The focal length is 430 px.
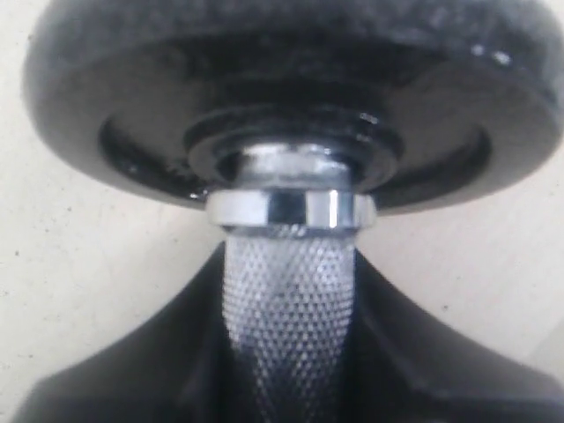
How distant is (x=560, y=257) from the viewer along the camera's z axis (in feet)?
0.37

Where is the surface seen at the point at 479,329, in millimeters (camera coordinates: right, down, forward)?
(53, 36, 116)

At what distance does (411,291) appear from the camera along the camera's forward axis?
0.391ft

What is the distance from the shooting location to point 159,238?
5.18 inches

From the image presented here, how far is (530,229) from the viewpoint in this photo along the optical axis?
115 millimetres

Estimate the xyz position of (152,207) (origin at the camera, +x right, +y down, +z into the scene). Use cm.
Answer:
(-3.9, 0.5, 13.4)

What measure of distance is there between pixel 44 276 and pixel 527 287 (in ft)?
0.45

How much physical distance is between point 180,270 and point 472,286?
0.270 feet

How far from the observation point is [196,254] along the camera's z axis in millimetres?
130

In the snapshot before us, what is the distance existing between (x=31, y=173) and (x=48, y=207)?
0.01 metres

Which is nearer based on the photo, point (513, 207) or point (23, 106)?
point (513, 207)

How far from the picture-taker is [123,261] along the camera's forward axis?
131 mm

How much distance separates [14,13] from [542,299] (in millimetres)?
182

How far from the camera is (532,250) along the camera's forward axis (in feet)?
0.38

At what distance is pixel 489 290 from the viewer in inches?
4.55

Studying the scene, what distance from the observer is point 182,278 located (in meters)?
0.13

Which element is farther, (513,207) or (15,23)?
(15,23)

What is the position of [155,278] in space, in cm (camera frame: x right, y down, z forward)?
(-3.7, 2.5, 12.9)

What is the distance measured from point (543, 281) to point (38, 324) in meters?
0.14
